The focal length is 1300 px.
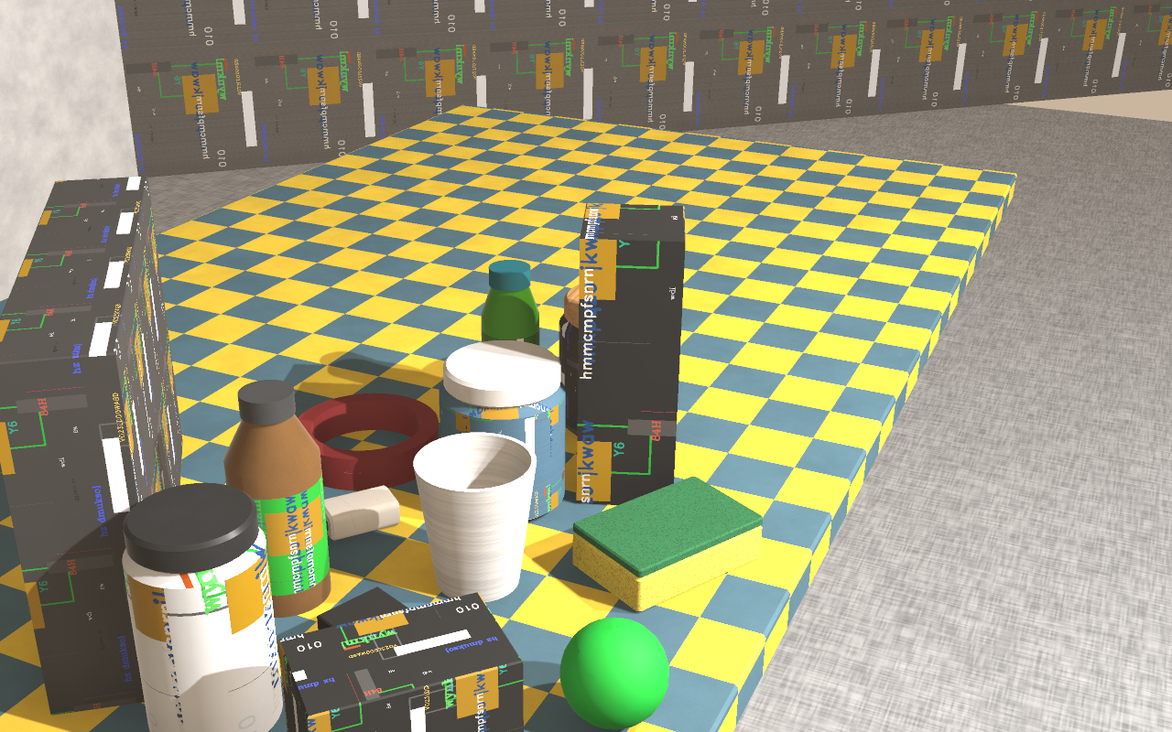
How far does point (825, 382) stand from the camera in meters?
1.033

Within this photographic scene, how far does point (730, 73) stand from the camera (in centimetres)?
443.2

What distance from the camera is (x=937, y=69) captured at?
4.727m

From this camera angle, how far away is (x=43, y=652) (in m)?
0.643

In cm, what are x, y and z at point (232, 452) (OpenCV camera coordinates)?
(-19.4, 4.7, 71.0)

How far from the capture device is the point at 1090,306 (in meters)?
3.036

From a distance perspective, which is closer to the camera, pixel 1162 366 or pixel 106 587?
pixel 106 587

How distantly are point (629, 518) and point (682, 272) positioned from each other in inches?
5.99

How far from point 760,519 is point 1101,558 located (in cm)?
147.1

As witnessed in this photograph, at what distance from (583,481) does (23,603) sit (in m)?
0.344

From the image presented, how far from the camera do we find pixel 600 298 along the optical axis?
0.795 metres

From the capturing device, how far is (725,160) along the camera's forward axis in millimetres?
1619

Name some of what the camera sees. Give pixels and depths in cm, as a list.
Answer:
- sponge (666, 542): 76.0 cm
- plug (361, 512): 81.2 cm

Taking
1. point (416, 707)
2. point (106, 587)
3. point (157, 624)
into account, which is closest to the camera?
point (416, 707)

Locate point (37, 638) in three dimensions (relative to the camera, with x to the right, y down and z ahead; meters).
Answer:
(-0.270, 0.134, 0.639)

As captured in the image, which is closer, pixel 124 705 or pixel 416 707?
pixel 416 707

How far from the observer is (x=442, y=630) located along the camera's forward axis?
587 mm

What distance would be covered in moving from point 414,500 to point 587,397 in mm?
138
